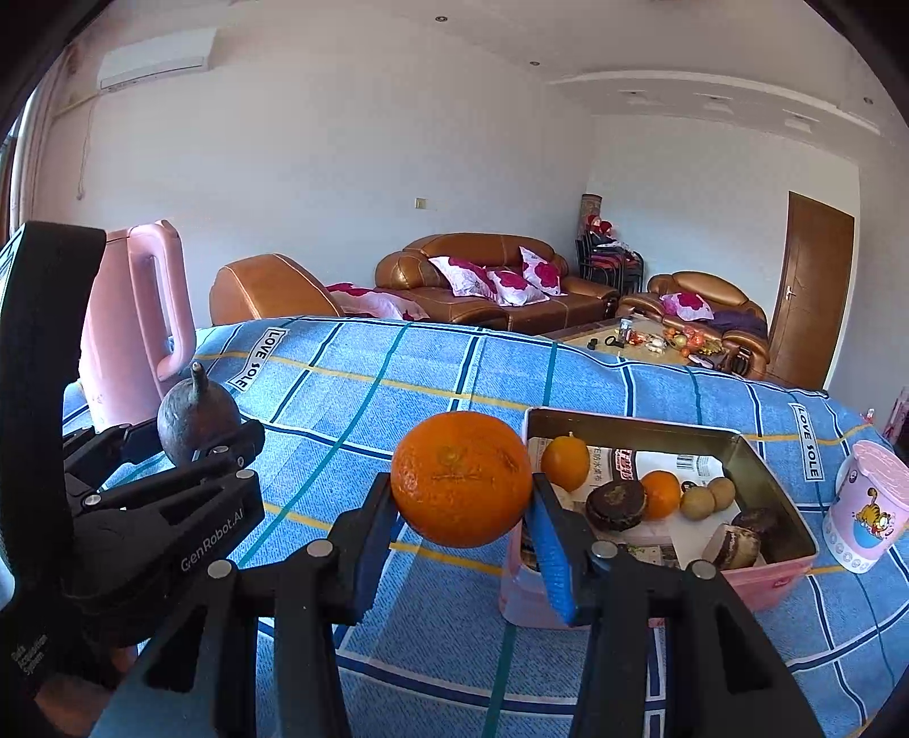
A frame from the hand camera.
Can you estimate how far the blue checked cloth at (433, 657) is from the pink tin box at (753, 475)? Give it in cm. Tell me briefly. 26.6 centimetres
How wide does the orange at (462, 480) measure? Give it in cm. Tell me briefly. Probably around 4.2 centimetres.
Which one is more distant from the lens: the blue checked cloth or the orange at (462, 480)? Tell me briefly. I think the blue checked cloth.
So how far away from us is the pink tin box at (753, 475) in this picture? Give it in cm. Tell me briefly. The pink tin box at (753, 475) sits about 20.1 centimetres away.
